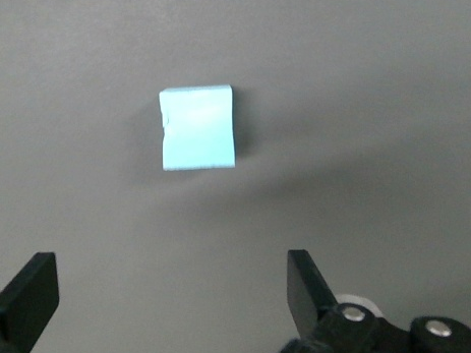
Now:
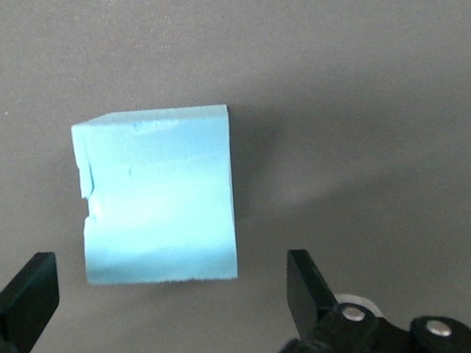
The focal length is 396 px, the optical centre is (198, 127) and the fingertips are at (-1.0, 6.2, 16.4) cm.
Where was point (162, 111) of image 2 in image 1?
[197, 87]
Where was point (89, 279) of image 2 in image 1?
[166, 167]
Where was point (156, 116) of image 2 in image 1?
[197, 89]
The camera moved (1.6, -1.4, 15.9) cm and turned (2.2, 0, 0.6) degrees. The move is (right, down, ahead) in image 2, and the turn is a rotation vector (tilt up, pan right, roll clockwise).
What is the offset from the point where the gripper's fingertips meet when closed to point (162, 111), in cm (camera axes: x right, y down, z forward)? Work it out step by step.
Same point in image 1: (197, 87)
Lens distortion: small
With the camera's turn undone = (197, 87) rotated by (-2.2, 0, -0.6) degrees = (197, 102)
Parallax in x = 197 - 162 = 35 px
Pixels from centre = 197 - 198 = -1 px
Depth = (focal length * move right - pixels from centre * move ahead) / parallax = (396 * 1.6 - (-1) * 15.9) / 35 = (633.6 - (-15.9)) / 35 = 649.5 / 35 = 18.6 cm
Right of the camera = (x - centre x) * depth / focal length = (162 - 198) * 18.6 / 396 = -1.7 cm
Down from the camera = (y - centre y) * depth / focal length = (111 - 127) * 18.6 / 396 = -0.8 cm
From the fingertips = (right, down, depth) - fingertips = (-1.7, -0.8, 18.6) - (-1.0, 6.2, 16.4) = (-0.7, -7.0, 2.2) cm
If I closed now, would that point be between the fingertips? no
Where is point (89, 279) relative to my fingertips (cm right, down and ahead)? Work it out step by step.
Same point in image 1: (166, 167)
Lens distortion: small
With the camera's turn undone = (166, 167) rotated by (-2.2, 0, -0.6) degrees = (166, 183)
Parallax in y = 183 - 279 = -96 px
Pixels from centre = 183 - 127 = 56 px
Depth = (focal length * move down - pixels from centre * move ahead) / parallax = (396 * (-1.4) - 56 * 15.9) / (-96) = (-554.4 - 890.4) / (-96) = -1444.8 / (-96) = 15.0 cm
Right of the camera = (x - centre x) * depth / focal length = (89 - 198) * 15.0 / 396 = -4.1 cm
Down from the camera = (y - centre y) * depth / focal length = (279 - 127) * 15.0 / 396 = 5.8 cm
From the fingertips = (right, down, depth) - fingertips = (-4.1, 5.8, 15.0) - (-1.0, 6.2, 16.4) = (-3.1, -0.4, -1.4) cm
If I closed now, would that point be between the fingertips? maybe
